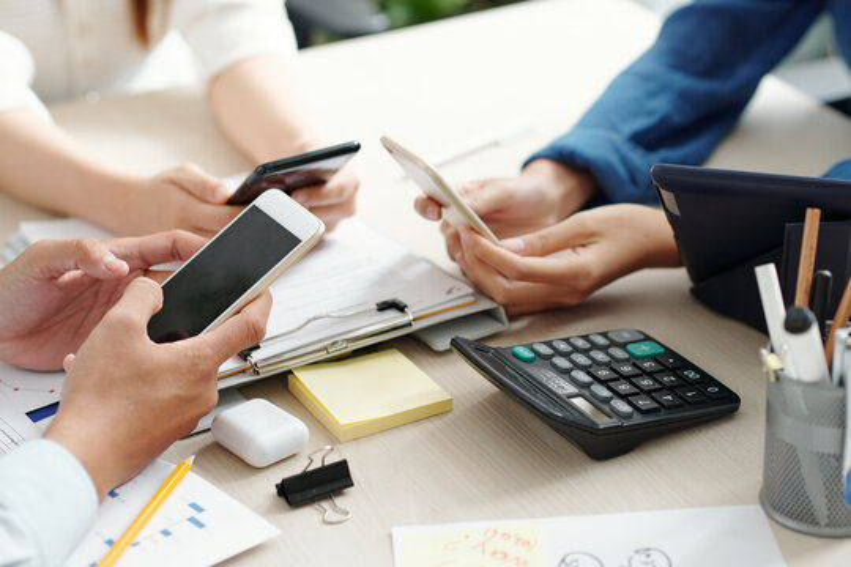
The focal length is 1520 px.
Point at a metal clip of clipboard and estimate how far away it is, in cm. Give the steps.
Position in the image: (331, 340)
Opposite edges: (251, 364), (410, 311)
Size in pixels = √((410 - 251)² + (364 - 311)²) = 168 px
Physical size ≈ 11.4 cm
Depth = focal length × physical size / size in pixels = 1520 × 11.4 / 168 = 103.1 cm
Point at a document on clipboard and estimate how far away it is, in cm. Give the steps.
Position in the image: (361, 304)
Opposite edges: (219, 370), (468, 285)
Size in pixels = √((468 - 219)² + (370 - 285)²) = 263 px
Physical size ≈ 18.8 cm
Depth = focal length × physical size / size in pixels = 1520 × 18.8 / 263 = 108.7 cm
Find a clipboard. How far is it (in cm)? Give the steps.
Position in the image: (374, 334)
Opposite edges: (219, 375), (503, 309)
Size in pixels = √((503 - 219)² + (375 - 309)²) = 292 px
Physical size ≈ 20.4 cm
Depth = focal length × physical size / size in pixels = 1520 × 20.4 / 292 = 106.2 cm
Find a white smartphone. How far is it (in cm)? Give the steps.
Position in the image: (235, 266)
Opposite edges: (150, 336), (304, 208)
Size in pixels = √((304 - 150)² + (336 - 208)²) = 200 px
Physical size ≈ 13.2 cm
Depth = focal length × physical size / size in pixels = 1520 × 13.2 / 200 = 100.3 cm
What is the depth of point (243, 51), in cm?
141.9
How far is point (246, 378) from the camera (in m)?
1.01
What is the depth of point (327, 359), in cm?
104.6
